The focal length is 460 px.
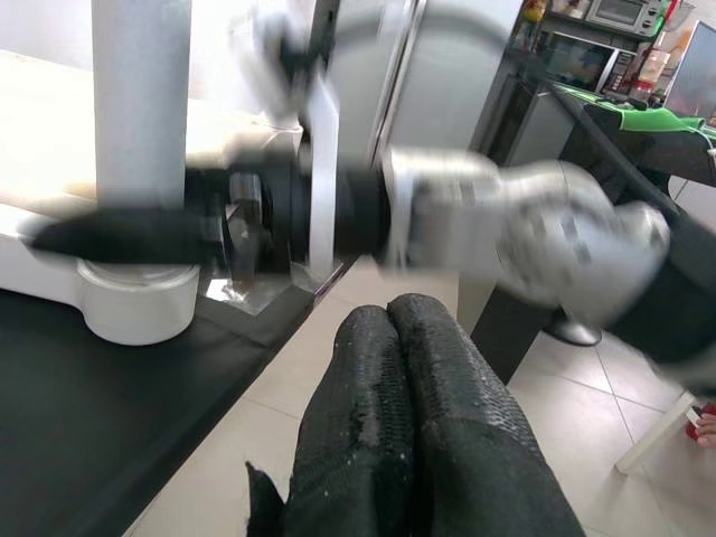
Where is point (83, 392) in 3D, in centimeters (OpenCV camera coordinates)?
(-13.9, 6.2, 22.6)

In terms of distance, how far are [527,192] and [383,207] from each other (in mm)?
65

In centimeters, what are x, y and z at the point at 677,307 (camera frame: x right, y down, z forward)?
(14.2, 1.8, 20.5)

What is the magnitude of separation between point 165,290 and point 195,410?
65 mm

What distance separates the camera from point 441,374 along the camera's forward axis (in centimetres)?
6.6

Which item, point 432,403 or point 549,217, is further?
point 549,217

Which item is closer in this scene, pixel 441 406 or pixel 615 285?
pixel 441 406

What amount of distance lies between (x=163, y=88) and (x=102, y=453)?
0.165 meters

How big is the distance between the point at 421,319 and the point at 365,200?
13.4cm

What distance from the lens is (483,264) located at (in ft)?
0.720

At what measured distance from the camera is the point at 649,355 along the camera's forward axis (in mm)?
229

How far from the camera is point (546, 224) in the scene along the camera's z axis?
20.1 cm

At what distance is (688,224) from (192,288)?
25.7cm

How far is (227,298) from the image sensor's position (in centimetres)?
31.9

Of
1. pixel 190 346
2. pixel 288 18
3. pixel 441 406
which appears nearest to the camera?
pixel 441 406

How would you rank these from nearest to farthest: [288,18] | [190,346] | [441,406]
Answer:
[441,406] → [288,18] → [190,346]

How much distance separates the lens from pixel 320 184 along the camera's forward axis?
19.8 centimetres

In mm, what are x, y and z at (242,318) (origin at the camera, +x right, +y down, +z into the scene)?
(-79, 34, 301)

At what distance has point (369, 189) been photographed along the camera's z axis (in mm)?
208

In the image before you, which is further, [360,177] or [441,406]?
[360,177]

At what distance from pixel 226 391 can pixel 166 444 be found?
0.144 ft

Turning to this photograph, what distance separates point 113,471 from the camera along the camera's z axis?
19.5cm

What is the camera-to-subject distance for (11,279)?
262 mm
